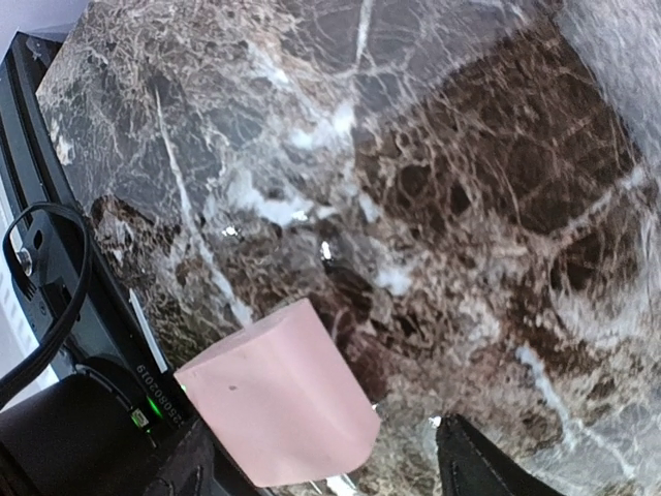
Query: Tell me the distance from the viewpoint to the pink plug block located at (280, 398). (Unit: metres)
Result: 0.076m
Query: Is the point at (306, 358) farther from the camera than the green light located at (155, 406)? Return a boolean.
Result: false
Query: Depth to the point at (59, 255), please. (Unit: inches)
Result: 4.9in
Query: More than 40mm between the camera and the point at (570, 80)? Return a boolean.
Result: true
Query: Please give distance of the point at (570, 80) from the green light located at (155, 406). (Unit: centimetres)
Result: 17.3cm
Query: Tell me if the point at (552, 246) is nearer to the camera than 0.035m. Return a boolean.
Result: false
